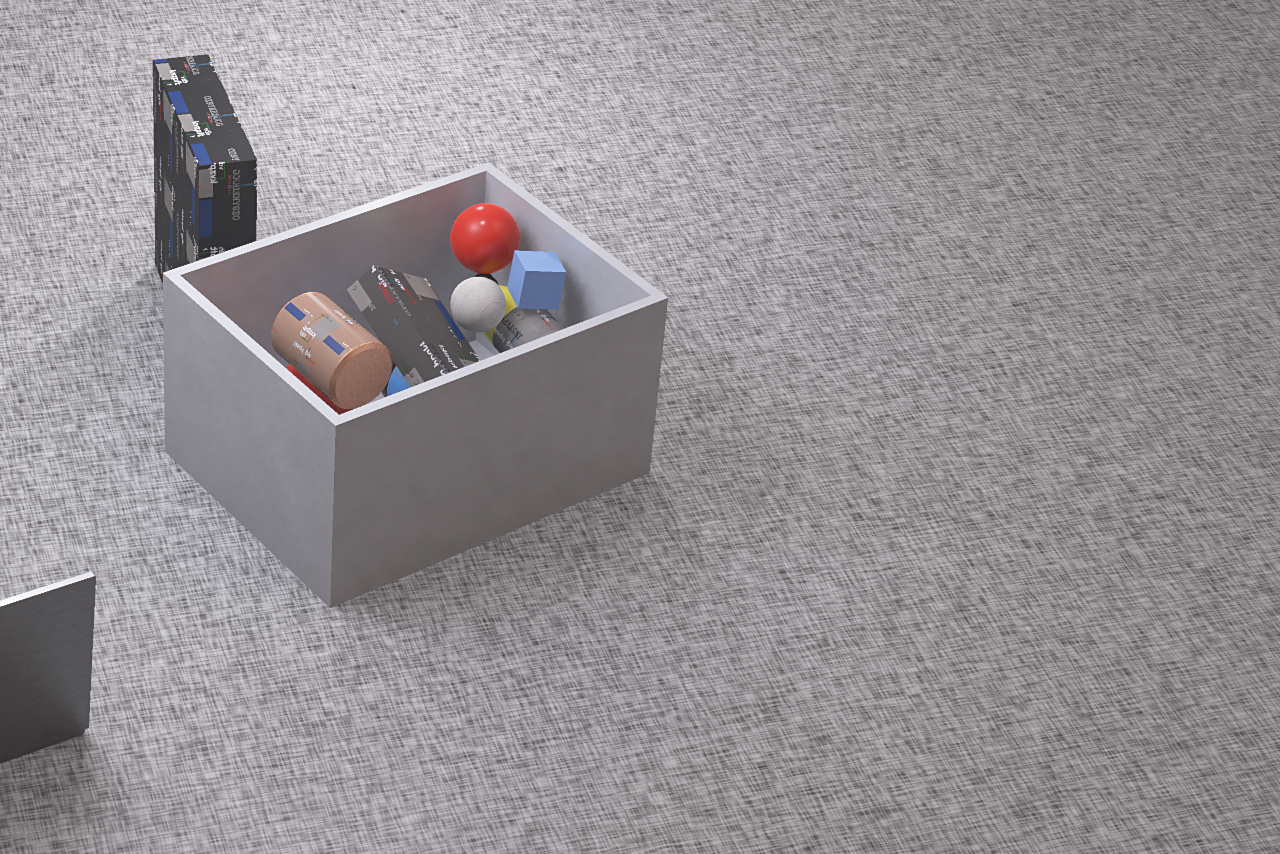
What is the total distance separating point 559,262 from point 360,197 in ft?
1.665

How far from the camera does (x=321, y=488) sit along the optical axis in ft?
9.458

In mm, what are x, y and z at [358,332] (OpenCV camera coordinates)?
(-271, -91, 2938)

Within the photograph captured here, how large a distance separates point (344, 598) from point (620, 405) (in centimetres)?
34.9

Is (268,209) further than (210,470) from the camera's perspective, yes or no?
Yes

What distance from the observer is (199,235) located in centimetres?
313.3

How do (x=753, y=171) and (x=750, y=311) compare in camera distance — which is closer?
(x=750, y=311)

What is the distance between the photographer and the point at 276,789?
2.740 metres

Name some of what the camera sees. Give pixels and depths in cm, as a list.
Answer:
- box (199, 166): 308.4 cm
- block (536, 280): 309.5 cm

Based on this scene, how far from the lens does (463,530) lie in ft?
9.907

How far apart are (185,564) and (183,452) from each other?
0.156 meters

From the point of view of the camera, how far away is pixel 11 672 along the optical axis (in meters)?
2.661

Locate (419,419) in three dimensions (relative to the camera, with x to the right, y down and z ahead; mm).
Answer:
(-209, -7, 2891)

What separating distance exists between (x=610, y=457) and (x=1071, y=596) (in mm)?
487

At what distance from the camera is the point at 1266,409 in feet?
11.008

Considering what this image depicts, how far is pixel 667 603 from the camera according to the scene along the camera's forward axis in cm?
299.8

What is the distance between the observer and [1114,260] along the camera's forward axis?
11.736ft

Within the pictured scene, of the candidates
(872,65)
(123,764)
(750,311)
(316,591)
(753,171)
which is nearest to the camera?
(123,764)
